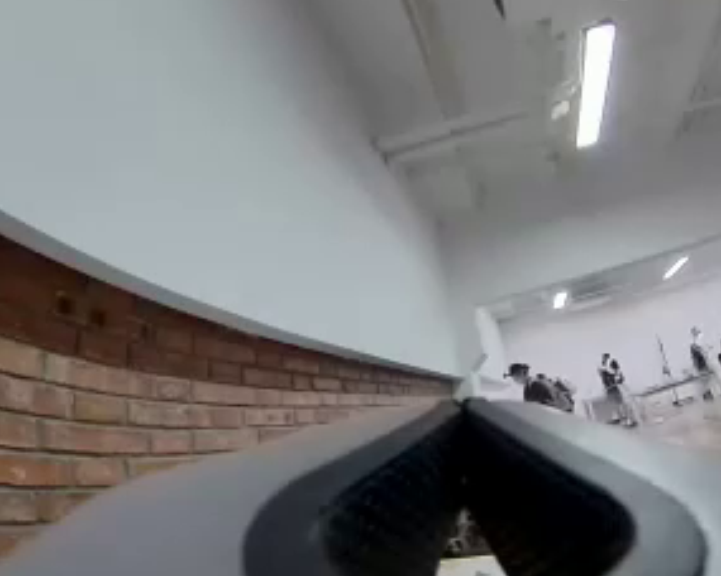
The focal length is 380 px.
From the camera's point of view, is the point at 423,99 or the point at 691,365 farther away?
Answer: the point at 691,365
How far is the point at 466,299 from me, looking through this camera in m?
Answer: approximately 3.52 m
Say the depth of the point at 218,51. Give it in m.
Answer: approximately 0.95 m
